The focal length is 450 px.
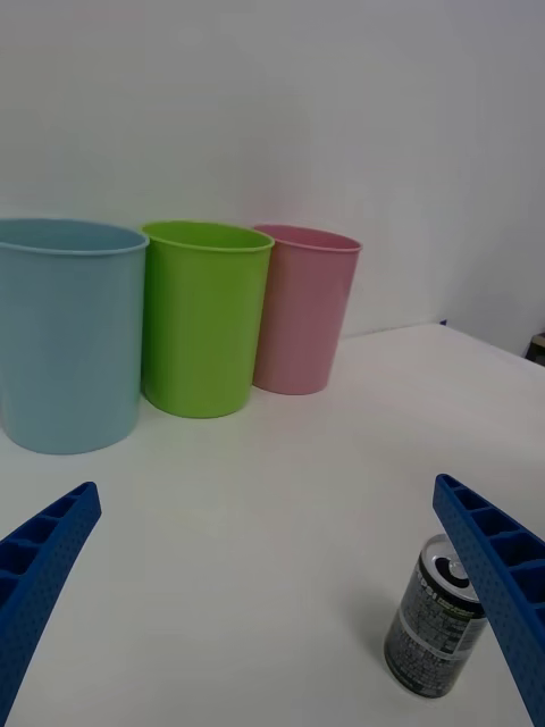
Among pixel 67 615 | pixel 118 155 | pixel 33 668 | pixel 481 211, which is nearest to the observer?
pixel 33 668

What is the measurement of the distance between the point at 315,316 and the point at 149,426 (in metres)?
0.263

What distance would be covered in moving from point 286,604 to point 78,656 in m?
0.153

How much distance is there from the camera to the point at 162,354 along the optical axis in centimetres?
54.6

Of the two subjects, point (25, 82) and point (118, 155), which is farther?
point (118, 155)

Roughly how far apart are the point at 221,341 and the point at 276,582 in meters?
0.273

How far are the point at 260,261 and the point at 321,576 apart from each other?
33.6cm

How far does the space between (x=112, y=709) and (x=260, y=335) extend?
1.488 feet

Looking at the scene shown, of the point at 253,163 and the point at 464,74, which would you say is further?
the point at 464,74

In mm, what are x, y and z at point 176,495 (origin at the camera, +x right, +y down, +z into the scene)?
(-95, 131, 449)

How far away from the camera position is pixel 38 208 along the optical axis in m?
0.501

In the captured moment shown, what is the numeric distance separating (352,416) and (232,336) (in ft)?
0.717

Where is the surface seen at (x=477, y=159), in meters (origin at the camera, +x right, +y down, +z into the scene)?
(0.425, -0.424, 0.910)

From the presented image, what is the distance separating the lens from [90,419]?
47.3cm

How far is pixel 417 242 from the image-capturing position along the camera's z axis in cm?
91.7

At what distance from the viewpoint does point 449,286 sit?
105.7 cm

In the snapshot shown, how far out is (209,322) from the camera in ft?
1.698

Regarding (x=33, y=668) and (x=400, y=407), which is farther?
(x=400, y=407)

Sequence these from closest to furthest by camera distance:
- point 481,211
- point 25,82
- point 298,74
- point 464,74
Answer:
point 25,82 → point 298,74 → point 464,74 → point 481,211

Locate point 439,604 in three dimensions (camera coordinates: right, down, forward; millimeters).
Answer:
(104, 147, 273)

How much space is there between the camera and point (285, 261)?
0.582 metres

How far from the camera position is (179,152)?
22.24 inches

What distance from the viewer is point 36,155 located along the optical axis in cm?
48.0
